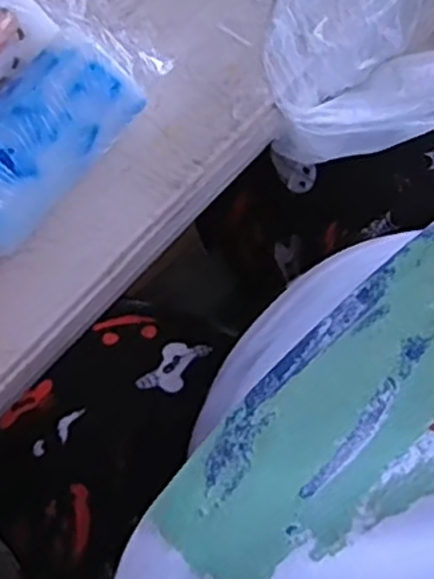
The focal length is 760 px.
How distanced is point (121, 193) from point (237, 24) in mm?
101

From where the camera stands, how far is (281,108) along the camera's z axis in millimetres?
362

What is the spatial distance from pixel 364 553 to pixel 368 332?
68mm

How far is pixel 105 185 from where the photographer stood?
0.357 meters

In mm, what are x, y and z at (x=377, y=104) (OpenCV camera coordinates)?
(87, -100, 394)

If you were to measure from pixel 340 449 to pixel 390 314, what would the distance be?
0.045 m

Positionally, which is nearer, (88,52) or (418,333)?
(418,333)

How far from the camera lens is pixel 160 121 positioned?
0.358 meters

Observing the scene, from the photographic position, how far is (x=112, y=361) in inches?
19.98

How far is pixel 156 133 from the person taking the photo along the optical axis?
14.08 inches

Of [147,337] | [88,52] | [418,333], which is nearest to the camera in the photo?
[418,333]

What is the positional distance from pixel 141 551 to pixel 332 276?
0.204 metres

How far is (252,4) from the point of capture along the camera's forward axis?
0.358 metres

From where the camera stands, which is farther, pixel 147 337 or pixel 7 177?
pixel 147 337

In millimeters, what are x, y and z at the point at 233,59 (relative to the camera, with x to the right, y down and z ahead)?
(8, -113, 357)

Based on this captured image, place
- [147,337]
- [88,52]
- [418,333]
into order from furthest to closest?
[147,337], [88,52], [418,333]

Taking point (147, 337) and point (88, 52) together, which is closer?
point (88, 52)

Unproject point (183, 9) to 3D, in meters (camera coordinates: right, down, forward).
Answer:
(-0.017, -0.139, 0.361)

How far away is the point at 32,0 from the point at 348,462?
0.229 m

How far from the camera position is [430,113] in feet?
1.302

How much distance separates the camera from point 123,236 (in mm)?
359

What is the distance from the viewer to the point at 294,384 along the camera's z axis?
0.833 feet

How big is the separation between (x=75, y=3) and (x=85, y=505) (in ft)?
0.940
